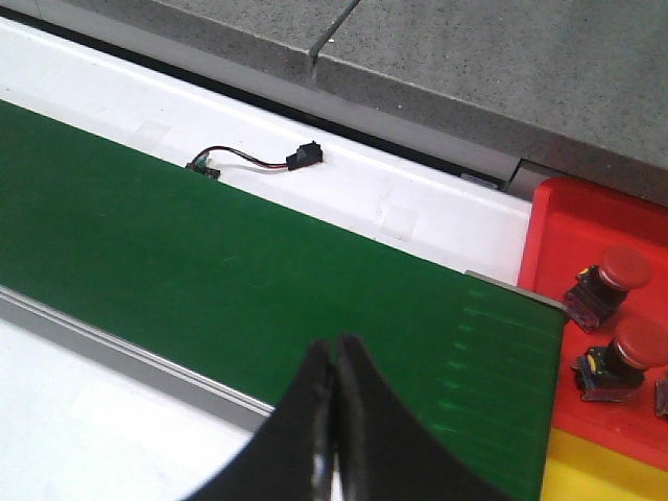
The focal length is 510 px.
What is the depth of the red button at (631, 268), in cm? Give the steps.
True span ≈ 3.7 cm
Opposite edges: (599, 268), (650, 268)
Apparent span = 650 - 599 = 51 px
Distance = focal length · true span / apparent span = 510 · 3.7 / 51 = 37.0 cm
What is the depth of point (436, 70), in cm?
49.9
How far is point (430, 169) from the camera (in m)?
0.550
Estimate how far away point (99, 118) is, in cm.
55.2
